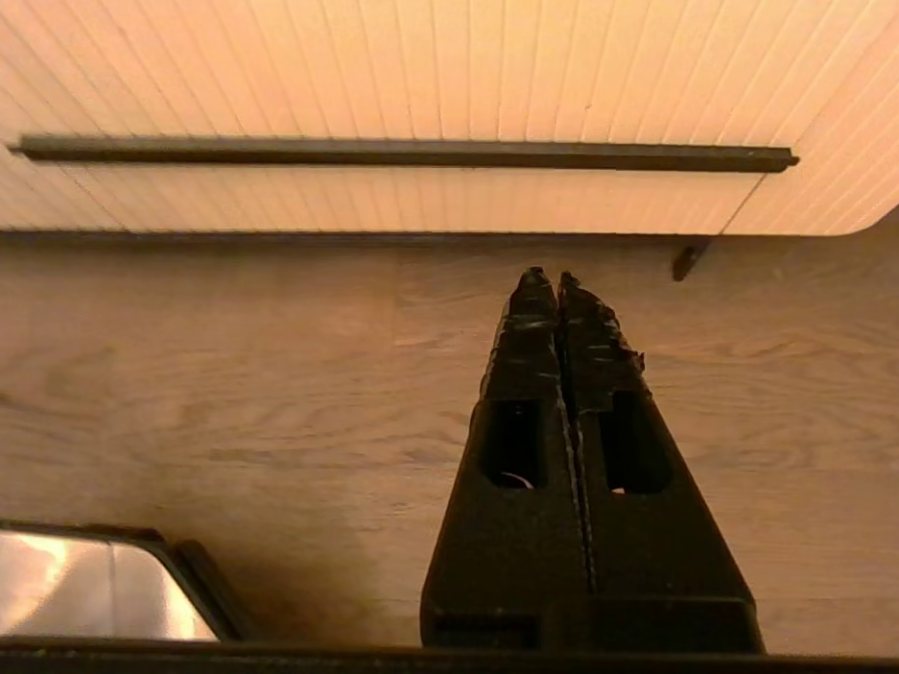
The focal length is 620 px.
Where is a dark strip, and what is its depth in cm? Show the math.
Position in the image: (56, 149)
Edge pixels: (10, 148), (797, 159)
Span in the image = √((797 - 10)² + (159 - 148)²) = 787 px
Real span ≈ 59.8 cm
Distance from the camera = focal length · real span / span in the image = 620 · 59.8 / 787 = 47.1 cm
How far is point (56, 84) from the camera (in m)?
0.409
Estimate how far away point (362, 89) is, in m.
0.416
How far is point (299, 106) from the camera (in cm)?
43.2
